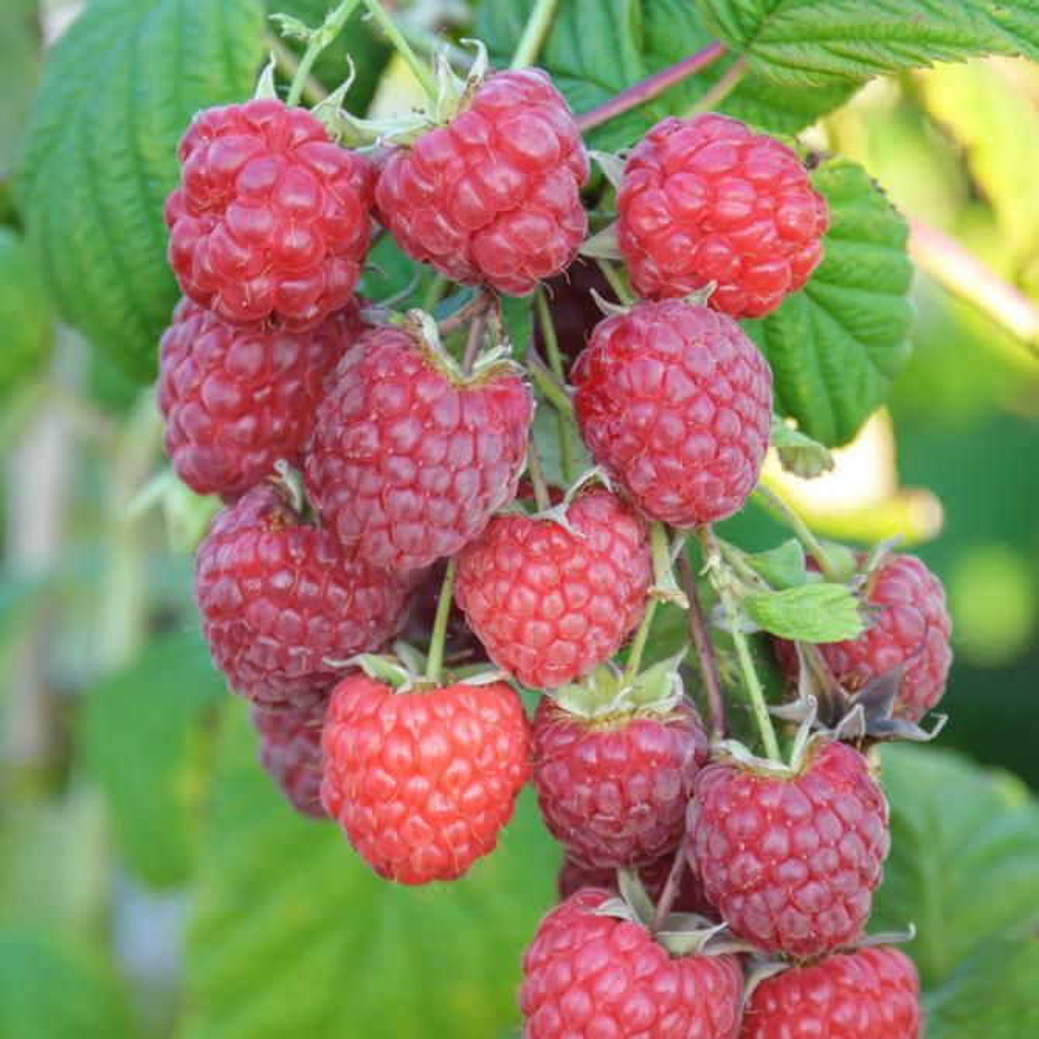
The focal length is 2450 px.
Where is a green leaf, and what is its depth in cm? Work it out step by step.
Position in the image: (844, 314)
Edge pixels: (819, 438), (869, 177)
Size in the image = sqrt((869 - 819)^2 + (438 - 177)^2) = 266 px
Actual size: about 3.0 cm
Distance from the camera = focal length * actual size / size in the image = 2450 * 3.0 / 266 = 27.6 cm
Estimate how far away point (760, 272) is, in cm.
24.3
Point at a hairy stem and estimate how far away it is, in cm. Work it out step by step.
Position in the image: (740, 641)
Edge pixels: (706, 526), (774, 759)
Size in the image = sqrt((774 - 706)^2 + (759 - 526)^2) = 243 px
Actual size: about 2.4 cm
Distance from the camera = focal length * actual size / size in the image = 2450 * 2.4 / 243 = 24.2 cm
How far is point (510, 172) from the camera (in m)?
0.23
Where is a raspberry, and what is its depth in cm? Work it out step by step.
Position in the image: (414, 450)
Edge pixels: (362, 555), (452, 372)
Size in the image = sqrt((452 - 362)^2 + (555 - 372)^2) = 204 px
Actual size: about 1.9 cm
Distance from the camera = focal length * actual size / size in the image = 2450 * 1.9 / 204 = 22.8 cm
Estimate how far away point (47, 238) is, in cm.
29.5
